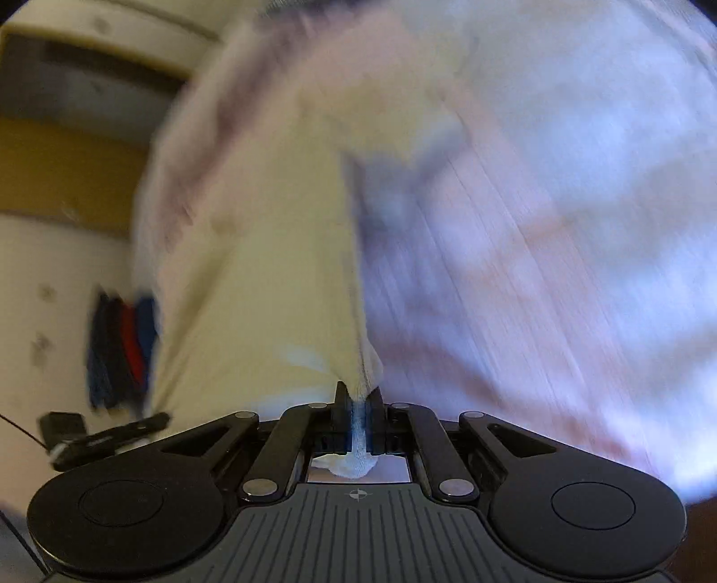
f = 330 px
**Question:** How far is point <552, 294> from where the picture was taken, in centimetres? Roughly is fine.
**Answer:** 22 cm.

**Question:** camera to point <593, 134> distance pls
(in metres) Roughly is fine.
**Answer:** 0.19 m.

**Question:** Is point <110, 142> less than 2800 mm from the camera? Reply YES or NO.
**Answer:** YES.

